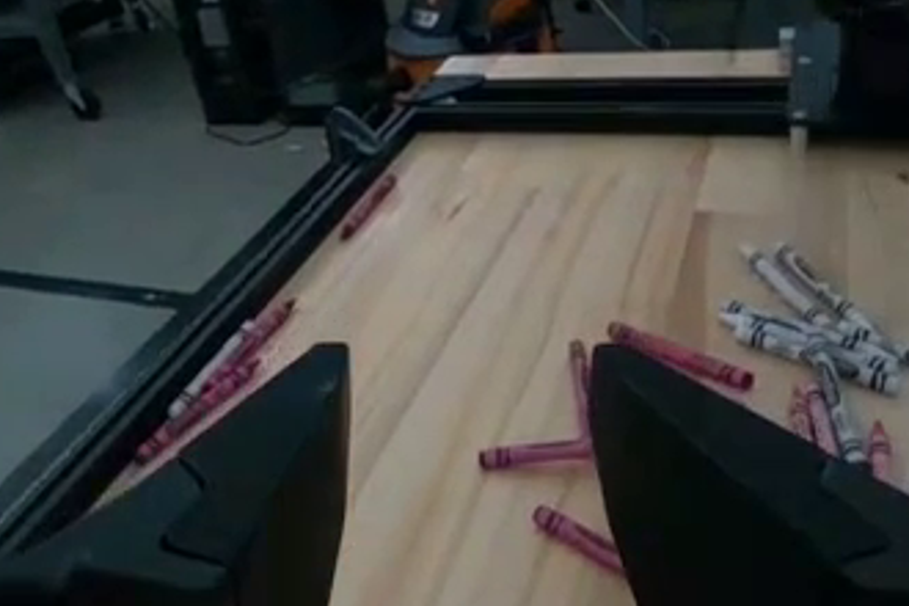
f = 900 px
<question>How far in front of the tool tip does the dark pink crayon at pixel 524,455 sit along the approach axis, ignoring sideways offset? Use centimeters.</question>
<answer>26.2cm</answer>
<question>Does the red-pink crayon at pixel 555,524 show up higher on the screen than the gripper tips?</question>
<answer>no</answer>
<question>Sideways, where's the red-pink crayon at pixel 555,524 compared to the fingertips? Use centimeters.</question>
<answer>right 5.3cm</answer>
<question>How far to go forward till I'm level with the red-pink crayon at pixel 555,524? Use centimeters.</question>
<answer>22.0cm</answer>
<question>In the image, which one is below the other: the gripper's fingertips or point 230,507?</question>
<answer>point 230,507</answer>
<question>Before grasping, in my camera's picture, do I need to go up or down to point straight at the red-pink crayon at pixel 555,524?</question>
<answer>down</answer>
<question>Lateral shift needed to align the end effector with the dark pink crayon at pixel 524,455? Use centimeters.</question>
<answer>right 4.5cm</answer>
